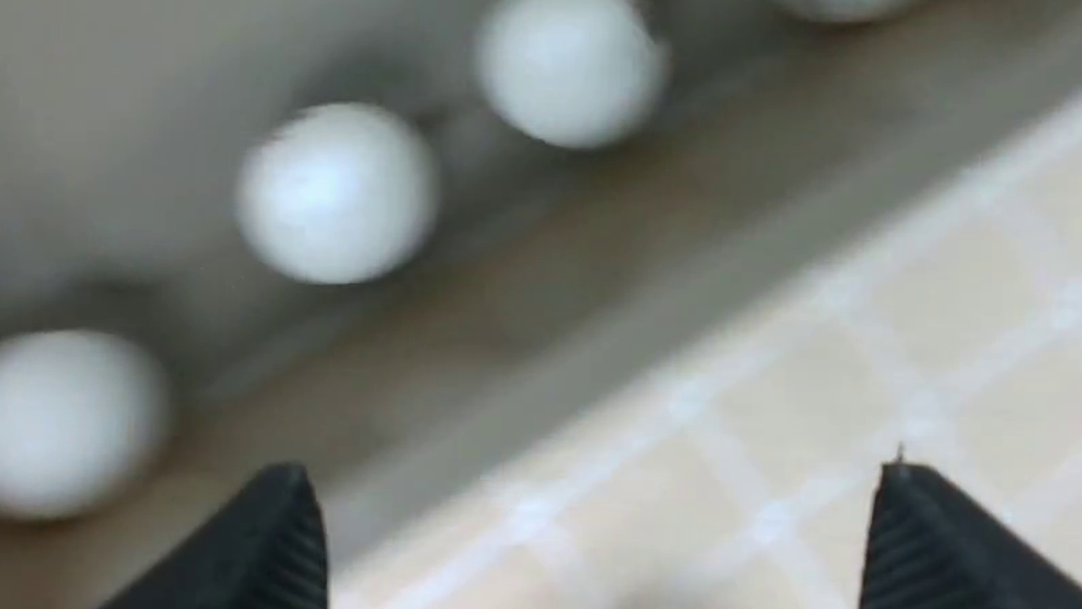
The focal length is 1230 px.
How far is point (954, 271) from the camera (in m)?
0.312
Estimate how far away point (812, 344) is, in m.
0.308
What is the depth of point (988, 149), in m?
0.221
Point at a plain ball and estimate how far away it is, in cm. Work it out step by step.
Pixel: (339, 179)
Opposite edges: (339, 104), (339, 284)
Size in the image = 284 - 104 = 180 px
Physical size ≈ 4.0 cm
Depth = focal length * physical size / size in the image = 1230 * 4.0 / 180 = 27.3 cm
